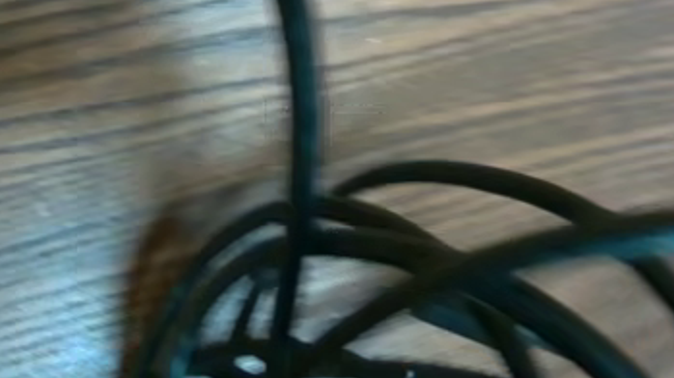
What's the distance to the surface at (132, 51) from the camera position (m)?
0.131
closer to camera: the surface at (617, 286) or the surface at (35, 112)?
surface at (35, 112)
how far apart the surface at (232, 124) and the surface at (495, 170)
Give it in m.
0.073
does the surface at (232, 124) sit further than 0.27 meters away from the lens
no
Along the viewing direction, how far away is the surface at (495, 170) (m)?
0.173
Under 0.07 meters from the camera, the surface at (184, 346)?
no
